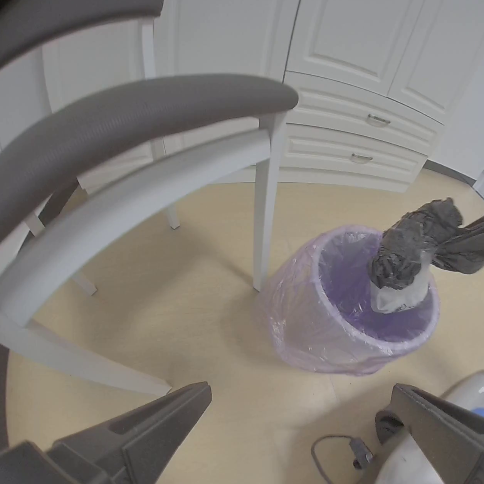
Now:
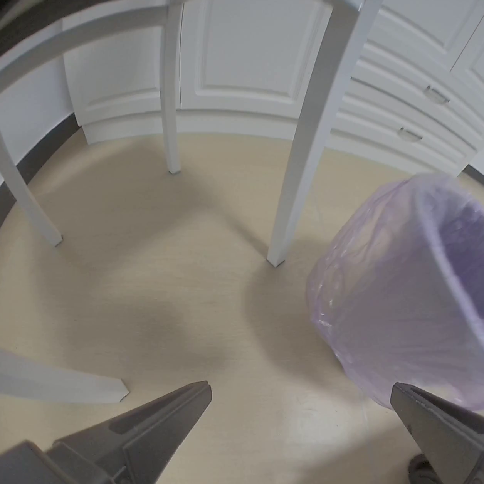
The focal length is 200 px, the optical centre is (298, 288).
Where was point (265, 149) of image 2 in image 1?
[242, 195]
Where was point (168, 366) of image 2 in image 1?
[196, 367]
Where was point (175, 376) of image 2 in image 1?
[202, 372]
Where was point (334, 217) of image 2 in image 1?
[300, 246]
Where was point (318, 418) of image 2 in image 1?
[299, 390]
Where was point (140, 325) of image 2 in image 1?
[173, 343]
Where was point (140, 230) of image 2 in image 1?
[159, 278]
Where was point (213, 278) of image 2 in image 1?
[218, 305]
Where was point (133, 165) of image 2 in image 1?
[139, 223]
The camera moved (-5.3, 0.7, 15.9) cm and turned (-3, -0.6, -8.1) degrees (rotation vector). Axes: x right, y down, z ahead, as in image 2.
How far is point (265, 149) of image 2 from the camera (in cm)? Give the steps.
Same point in image 1: (242, 195)
Lens distortion: too large to triangulate
Depth ≈ 54.8 cm
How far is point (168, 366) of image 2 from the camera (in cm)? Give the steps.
Same point in image 1: (196, 367)
Lens distortion: too large to triangulate
Depth ≈ 24.3 cm
